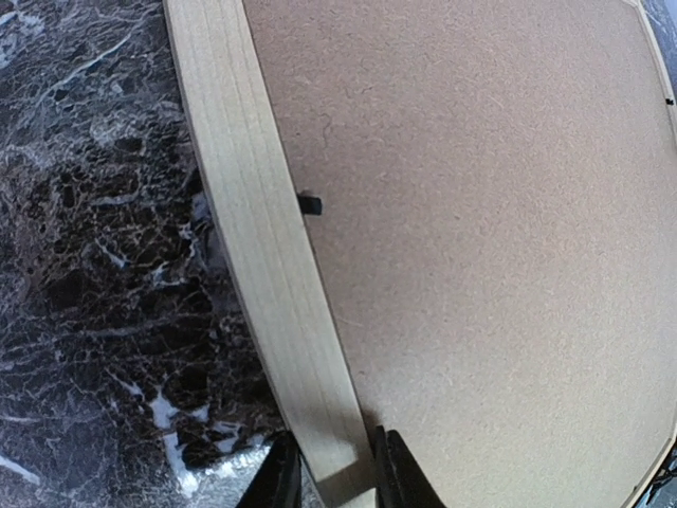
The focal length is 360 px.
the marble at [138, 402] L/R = left
